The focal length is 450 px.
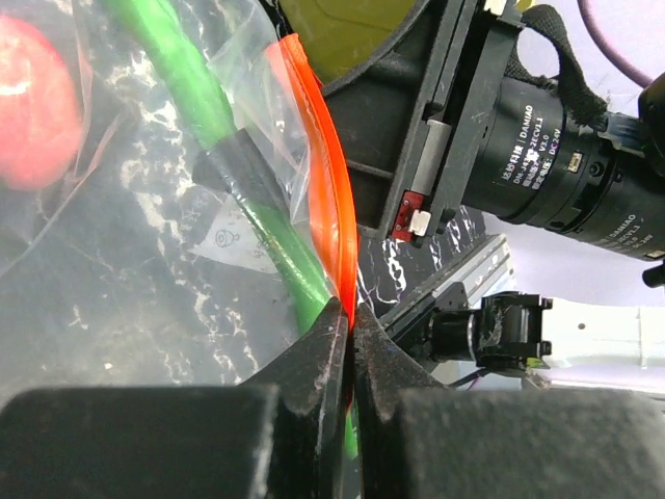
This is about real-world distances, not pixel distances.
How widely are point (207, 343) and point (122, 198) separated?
117 mm

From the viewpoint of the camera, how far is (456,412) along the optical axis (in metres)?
0.033

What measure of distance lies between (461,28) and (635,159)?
0.283 ft

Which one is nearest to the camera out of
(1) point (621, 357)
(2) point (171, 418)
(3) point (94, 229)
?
(2) point (171, 418)

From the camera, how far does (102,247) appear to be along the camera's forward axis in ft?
0.938

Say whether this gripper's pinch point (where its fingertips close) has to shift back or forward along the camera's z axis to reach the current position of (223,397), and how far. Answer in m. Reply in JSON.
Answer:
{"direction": "back", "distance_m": 0.114}

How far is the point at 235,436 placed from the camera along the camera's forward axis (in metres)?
0.033

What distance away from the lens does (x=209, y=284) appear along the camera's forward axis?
339 millimetres

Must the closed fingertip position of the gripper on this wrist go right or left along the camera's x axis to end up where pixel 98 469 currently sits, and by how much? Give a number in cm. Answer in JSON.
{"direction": "left", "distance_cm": 2.2}

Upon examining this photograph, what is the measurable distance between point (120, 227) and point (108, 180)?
0.030 m

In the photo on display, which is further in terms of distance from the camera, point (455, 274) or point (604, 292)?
point (604, 292)

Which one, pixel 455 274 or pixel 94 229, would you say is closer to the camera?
pixel 94 229

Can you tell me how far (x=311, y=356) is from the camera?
3.78 inches

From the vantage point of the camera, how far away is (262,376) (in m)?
0.087

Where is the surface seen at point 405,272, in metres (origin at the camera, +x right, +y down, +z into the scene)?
(0.088, 0.028, 0.534)

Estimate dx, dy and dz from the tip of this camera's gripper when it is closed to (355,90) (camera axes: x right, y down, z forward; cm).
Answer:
(0.3, -7.9, 1.8)

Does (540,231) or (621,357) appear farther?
(540,231)

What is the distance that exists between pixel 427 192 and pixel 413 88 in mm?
38

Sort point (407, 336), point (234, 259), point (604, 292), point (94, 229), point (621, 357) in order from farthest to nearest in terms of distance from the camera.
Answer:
point (604, 292) > point (407, 336) > point (621, 357) > point (234, 259) > point (94, 229)

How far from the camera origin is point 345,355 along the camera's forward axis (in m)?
0.096

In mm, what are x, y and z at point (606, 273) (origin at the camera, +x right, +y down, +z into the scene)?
(427, 38, 675)

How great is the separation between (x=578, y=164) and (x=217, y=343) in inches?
10.55

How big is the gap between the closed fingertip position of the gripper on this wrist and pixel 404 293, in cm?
39.1

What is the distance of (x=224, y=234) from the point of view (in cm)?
35.4

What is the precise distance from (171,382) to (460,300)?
0.419m

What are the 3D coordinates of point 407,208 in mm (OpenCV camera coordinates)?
(29, -16, 171)

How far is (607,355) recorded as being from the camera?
0.418m
